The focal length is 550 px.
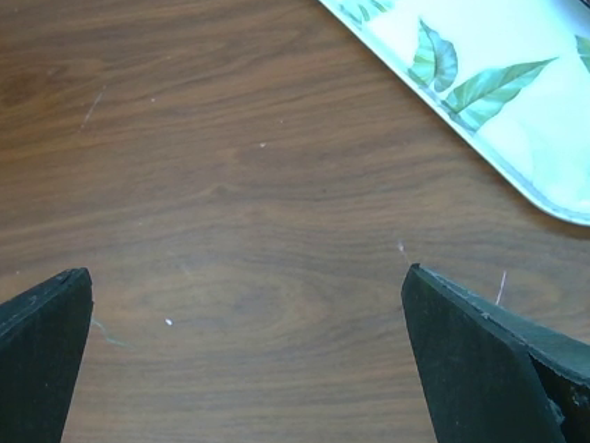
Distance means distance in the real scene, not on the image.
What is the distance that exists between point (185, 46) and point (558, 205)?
0.290 m

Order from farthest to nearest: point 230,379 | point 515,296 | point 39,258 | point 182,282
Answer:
point 39,258
point 182,282
point 230,379
point 515,296

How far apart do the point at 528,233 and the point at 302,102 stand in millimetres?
168

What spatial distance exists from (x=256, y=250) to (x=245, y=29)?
17.2cm

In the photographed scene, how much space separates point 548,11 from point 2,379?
0.361 metres

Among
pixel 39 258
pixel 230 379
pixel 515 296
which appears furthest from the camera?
pixel 39 258

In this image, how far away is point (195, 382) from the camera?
1.172 feet

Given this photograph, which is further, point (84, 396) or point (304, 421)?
point (84, 396)

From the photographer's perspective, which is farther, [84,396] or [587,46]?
[84,396]

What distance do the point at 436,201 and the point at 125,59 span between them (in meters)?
0.276

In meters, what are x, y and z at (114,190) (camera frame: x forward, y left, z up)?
(0.414, 0.140, 0.024)

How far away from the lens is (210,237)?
0.380 meters

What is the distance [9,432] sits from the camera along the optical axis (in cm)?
9.8

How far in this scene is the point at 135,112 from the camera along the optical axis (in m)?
0.426

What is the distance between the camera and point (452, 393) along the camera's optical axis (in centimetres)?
11.7

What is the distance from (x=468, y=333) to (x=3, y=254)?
1.386 ft

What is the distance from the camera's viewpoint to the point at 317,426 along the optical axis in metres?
0.329

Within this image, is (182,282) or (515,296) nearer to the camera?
(515,296)

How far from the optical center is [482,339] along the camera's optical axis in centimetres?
10.1

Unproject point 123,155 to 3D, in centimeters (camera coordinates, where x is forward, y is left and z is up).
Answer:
(42.0, 13.5, 5.2)

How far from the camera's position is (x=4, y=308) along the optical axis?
109 mm

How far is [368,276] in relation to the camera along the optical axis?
342 mm

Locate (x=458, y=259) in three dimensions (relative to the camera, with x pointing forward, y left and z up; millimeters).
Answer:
(330, -95, -22)
